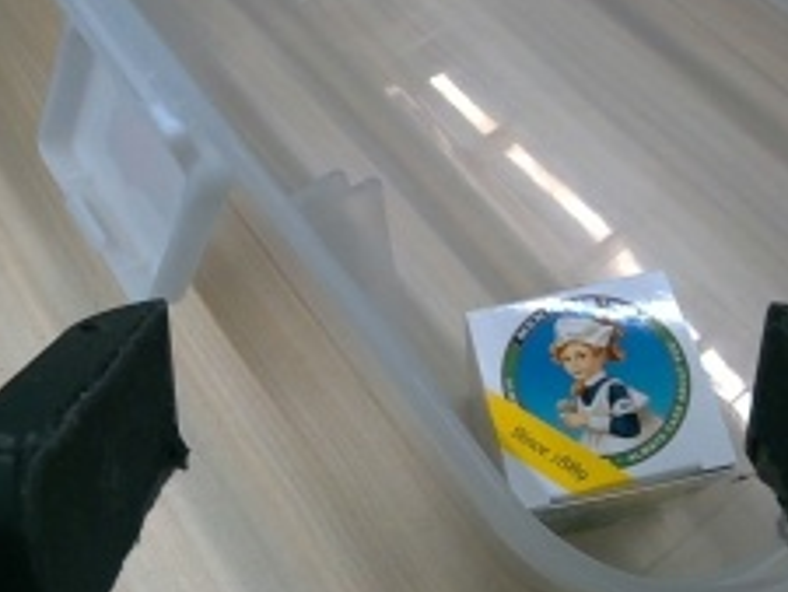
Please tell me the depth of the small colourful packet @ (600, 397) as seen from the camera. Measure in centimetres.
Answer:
I'd say 15.5 cm.
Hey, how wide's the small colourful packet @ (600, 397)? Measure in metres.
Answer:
It's about 0.045 m across.
